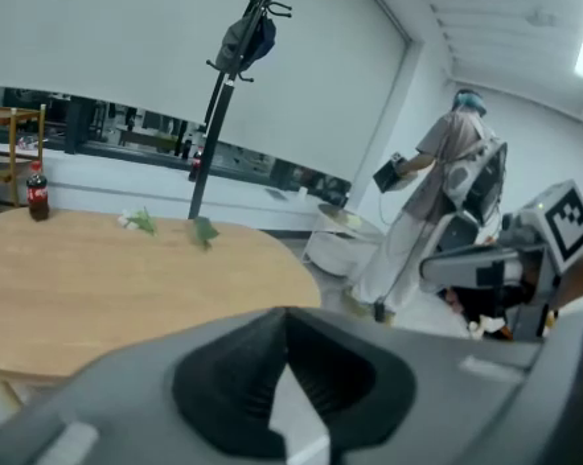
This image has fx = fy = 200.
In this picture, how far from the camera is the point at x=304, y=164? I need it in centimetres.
Roughly 175.3 centimetres.

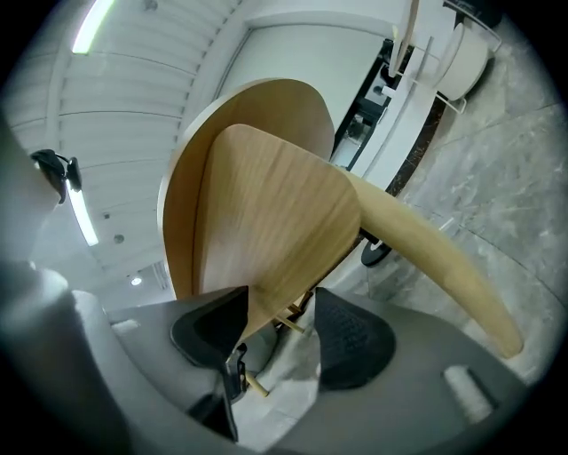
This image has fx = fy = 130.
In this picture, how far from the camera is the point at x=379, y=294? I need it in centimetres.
Roughly 38.6 centimetres.

